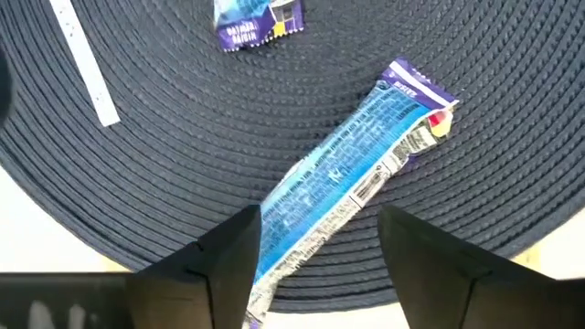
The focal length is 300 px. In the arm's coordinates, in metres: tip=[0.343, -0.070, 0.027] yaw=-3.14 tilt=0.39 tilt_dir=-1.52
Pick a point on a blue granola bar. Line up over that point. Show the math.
Blue granola bar: at (352, 183)
Spot straight below the gripper: (319, 215)
Error right in the image ≈ 0.014 m
Error up in the image ≈ 0.013 m
Image right, in the arm's axes = (cos(yaw), sin(yaw)) = (cos(-3.14), sin(-3.14)) = (-1.000, -0.002)
Image up, in the arm's axes = (-sin(yaw), cos(yaw)) = (0.002, -1.000)
Move = error right · image right + error up · image up = 0.014 · (-1.000, -0.002) + 0.013 · (0.002, -1.000) = (-0.014, -0.013) m
New position = tip + move = (0.343, -0.070) + (-0.014, -0.013) = (0.329, -0.083) m
Distance to move = √((-0.014)² + (-0.013)²) = 0.019 m
Lined up before moving (within 0.02 m)? 0.019 < 0.02, so yes
